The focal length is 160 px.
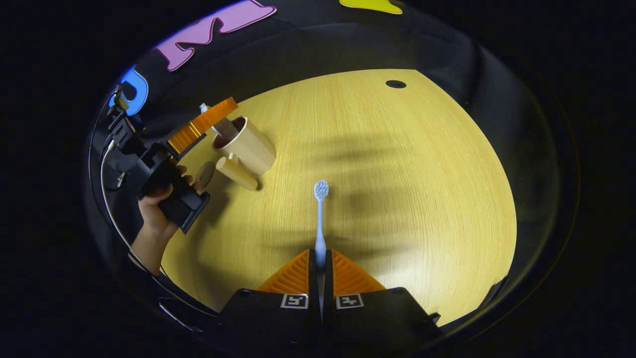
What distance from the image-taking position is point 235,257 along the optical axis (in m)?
0.234

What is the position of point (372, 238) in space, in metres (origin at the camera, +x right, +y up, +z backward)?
(0.072, -0.082, -0.192)

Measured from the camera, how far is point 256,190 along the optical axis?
0.923 feet

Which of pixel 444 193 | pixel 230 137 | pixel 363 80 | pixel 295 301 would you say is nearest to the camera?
pixel 295 301

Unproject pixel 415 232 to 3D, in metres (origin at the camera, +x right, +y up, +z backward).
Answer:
(0.130, -0.075, -0.176)

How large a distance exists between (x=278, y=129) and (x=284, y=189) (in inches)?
6.72

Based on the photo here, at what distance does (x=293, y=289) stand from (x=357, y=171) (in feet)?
0.660

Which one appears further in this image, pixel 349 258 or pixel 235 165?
pixel 235 165

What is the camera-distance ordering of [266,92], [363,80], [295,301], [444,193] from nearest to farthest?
[295,301], [444,193], [363,80], [266,92]

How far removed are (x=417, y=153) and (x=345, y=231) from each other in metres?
0.182

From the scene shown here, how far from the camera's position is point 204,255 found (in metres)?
0.254

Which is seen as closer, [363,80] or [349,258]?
[349,258]

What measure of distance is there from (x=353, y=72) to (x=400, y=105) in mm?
240

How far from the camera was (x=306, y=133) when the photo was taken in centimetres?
30.5

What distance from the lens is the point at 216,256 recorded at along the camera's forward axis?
24.6 centimetres

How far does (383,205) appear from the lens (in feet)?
0.677

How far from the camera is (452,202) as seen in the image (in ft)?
0.567

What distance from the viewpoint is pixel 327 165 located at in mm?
258

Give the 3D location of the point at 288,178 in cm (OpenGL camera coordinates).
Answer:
(-5.2, 1.1, -27.1)

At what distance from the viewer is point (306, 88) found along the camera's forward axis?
39.4 centimetres

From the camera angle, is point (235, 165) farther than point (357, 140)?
No

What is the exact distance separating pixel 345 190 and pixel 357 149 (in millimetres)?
84

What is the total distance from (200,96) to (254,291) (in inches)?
25.98
